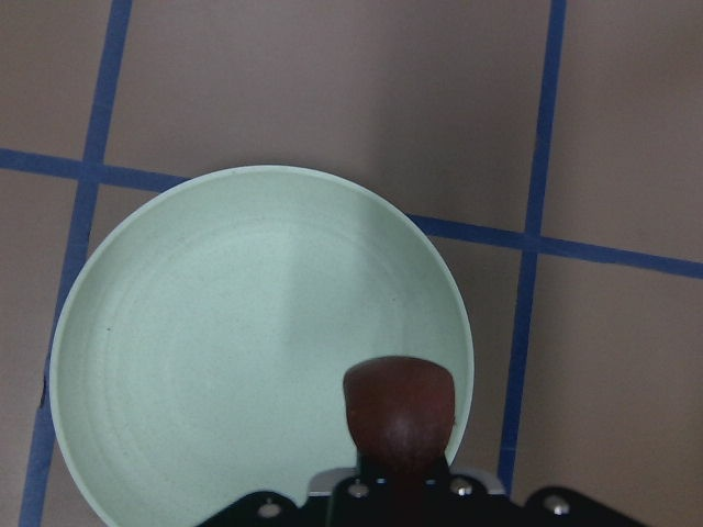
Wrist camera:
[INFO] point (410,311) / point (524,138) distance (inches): 4.8
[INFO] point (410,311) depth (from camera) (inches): 10.7
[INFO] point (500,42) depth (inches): 11.5
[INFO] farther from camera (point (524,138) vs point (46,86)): point (524,138)
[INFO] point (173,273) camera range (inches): 10.0
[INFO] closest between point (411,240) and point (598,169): point (411,240)
